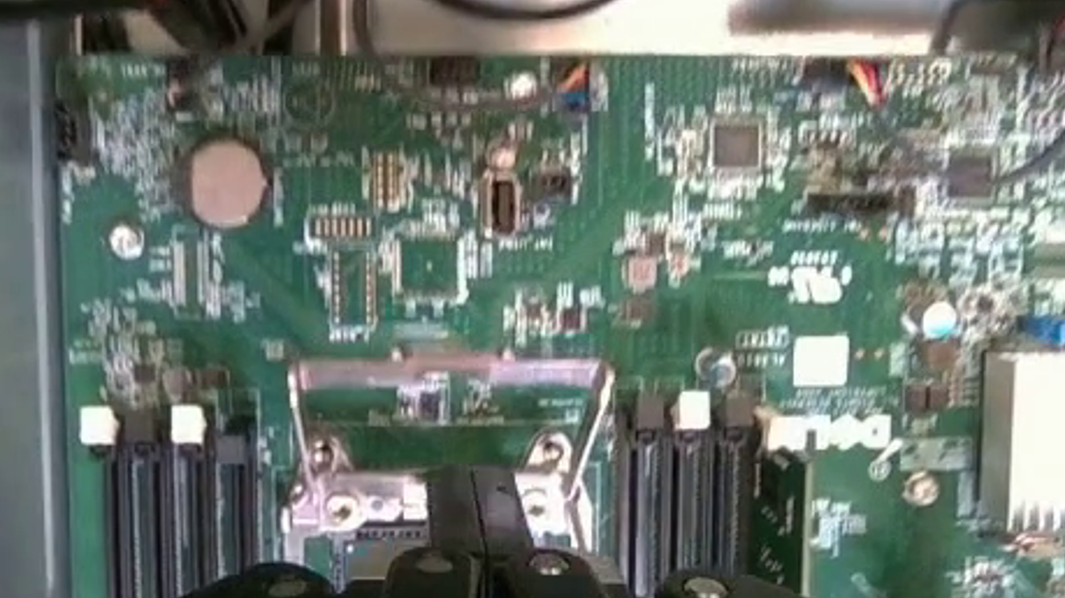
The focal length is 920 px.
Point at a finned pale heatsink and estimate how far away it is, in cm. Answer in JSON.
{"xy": [1063, 434], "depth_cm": 21.5}
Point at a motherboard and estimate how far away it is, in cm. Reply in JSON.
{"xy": [706, 228], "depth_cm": 22.1}
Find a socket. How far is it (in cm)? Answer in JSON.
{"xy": [451, 427], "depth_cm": 22.4}
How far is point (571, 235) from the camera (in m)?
0.22
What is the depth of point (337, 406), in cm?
22.3
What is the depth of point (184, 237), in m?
0.22
